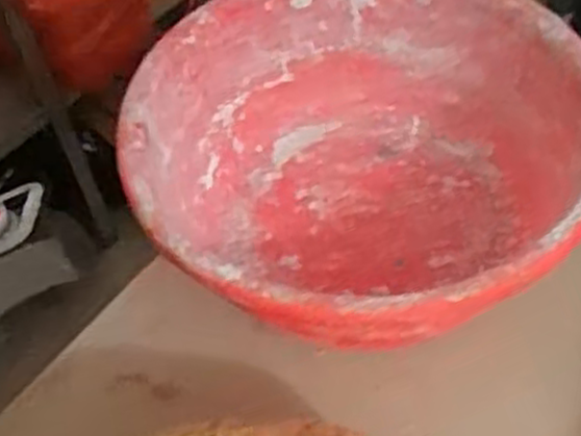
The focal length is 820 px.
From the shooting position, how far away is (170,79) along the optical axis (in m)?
0.709

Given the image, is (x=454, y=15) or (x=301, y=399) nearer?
(x=301, y=399)

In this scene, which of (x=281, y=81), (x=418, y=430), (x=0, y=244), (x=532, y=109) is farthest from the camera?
(x=0, y=244)

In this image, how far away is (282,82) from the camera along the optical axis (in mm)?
813

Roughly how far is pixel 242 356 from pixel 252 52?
291 millimetres

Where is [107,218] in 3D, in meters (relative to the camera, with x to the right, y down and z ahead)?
(-0.395, 0.001, 1.831)

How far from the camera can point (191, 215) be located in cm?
72.9

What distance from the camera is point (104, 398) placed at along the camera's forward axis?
66.6cm

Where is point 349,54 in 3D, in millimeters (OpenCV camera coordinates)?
(58, -160, 813)

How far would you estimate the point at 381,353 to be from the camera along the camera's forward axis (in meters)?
0.666

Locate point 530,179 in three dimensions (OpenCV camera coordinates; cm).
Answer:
(21.7, -3.5, 73.2)

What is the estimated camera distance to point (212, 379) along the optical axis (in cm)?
66.3

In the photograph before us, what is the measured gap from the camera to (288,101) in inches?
32.27

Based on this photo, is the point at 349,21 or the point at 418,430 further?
the point at 349,21

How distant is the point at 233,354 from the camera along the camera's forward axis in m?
0.670

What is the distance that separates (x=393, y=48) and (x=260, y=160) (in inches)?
6.67

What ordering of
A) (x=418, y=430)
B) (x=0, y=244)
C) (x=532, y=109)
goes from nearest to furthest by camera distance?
(x=418, y=430), (x=532, y=109), (x=0, y=244)

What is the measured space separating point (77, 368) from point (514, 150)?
429mm

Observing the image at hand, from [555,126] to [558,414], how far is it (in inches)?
9.79

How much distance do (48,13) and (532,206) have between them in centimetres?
106.3

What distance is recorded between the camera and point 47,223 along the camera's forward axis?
4.725 ft

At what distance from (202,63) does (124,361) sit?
10.82 inches

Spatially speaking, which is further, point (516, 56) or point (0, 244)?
point (0, 244)
